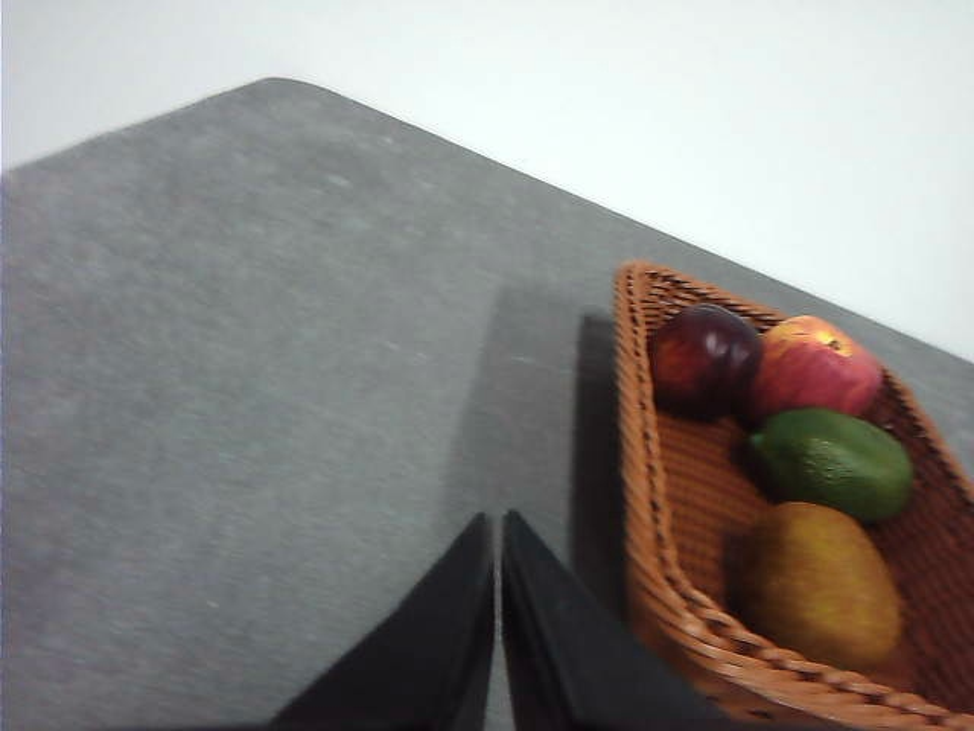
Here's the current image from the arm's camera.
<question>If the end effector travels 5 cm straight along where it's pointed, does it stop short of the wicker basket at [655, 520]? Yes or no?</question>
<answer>Yes</answer>
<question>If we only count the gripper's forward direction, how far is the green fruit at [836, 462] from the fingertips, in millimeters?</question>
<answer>Approximately 197 mm</answer>
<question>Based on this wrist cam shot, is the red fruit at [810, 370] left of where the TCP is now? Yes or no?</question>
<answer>No</answer>
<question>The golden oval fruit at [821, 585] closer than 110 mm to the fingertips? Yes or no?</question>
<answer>No</answer>
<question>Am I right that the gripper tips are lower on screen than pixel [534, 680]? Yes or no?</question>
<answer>No</answer>
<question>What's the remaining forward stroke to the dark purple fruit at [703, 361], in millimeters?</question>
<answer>Approximately 242 mm</answer>
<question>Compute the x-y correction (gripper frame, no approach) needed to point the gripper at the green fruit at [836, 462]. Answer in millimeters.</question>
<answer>Right 164 mm, down 92 mm</answer>
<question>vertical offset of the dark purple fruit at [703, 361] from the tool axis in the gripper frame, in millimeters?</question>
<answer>Down 56 mm</answer>
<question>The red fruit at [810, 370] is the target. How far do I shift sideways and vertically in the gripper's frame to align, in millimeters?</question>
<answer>Right 168 mm, down 63 mm</answer>
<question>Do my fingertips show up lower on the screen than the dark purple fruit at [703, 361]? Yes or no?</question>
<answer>Yes</answer>
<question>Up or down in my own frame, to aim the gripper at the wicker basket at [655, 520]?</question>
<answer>Down</answer>
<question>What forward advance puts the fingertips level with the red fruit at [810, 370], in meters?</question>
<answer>Approximately 0.247 m</answer>
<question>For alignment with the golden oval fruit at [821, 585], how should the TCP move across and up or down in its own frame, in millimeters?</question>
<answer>Right 118 mm, down 94 mm</answer>
